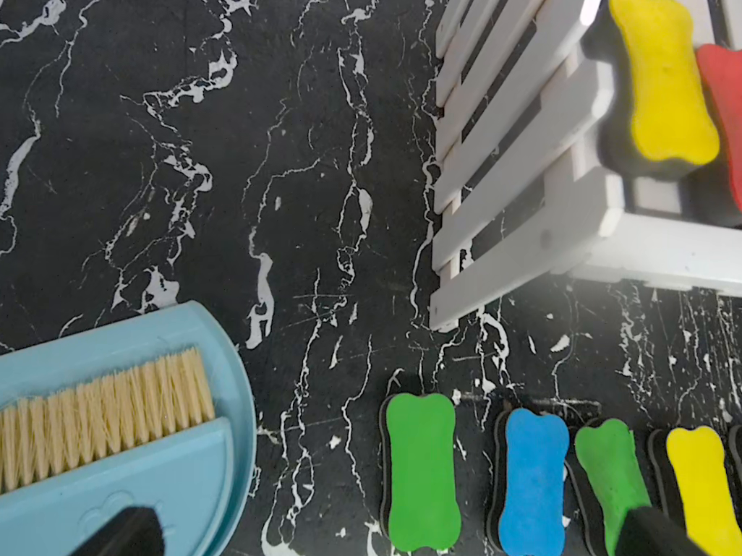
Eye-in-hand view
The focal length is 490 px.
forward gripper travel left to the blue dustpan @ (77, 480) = 9.5cm
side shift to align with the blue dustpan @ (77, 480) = left by 14.6cm
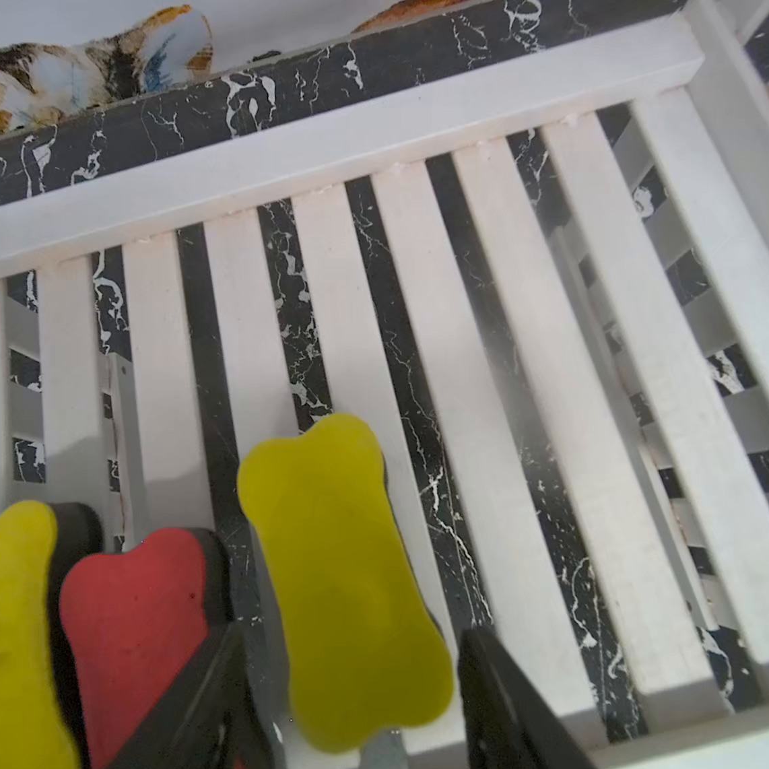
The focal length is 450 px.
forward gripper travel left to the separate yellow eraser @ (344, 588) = 1.5cm
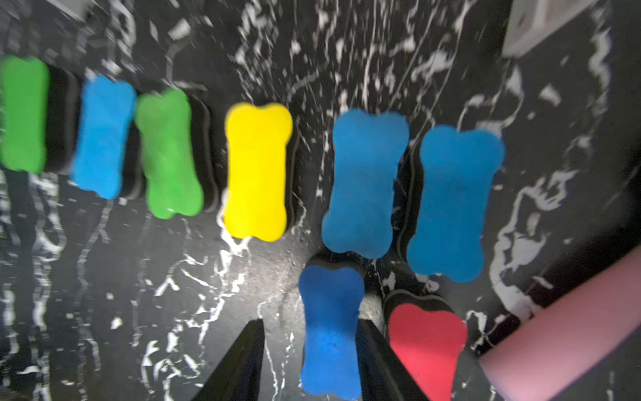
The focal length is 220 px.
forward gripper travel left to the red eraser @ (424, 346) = 1.2cm
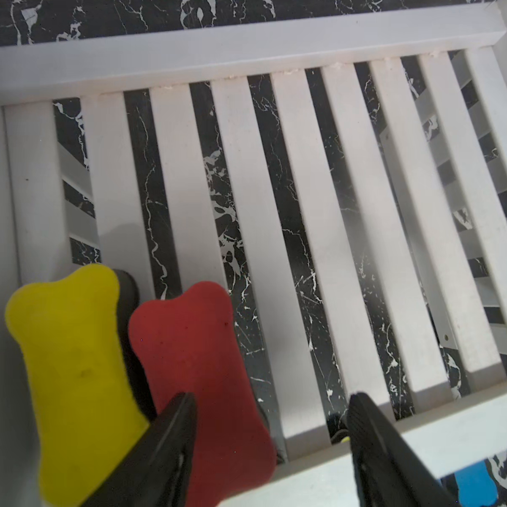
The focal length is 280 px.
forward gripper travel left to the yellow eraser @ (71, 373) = 0.6cm
